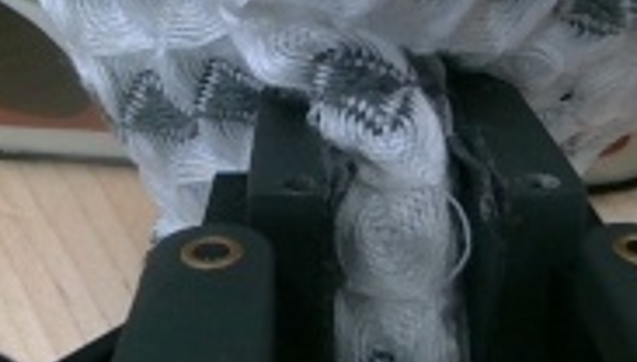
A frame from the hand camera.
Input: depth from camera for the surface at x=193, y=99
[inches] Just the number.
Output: 3.6
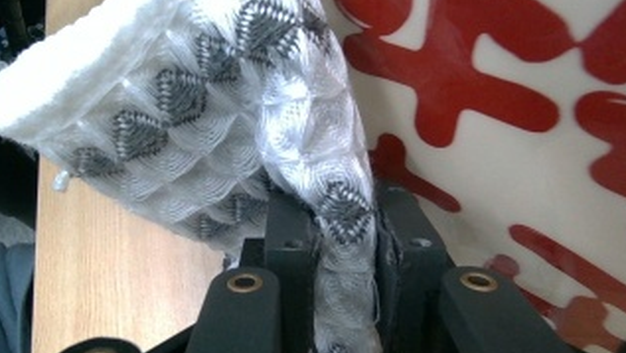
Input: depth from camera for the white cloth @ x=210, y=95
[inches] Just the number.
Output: 3.3
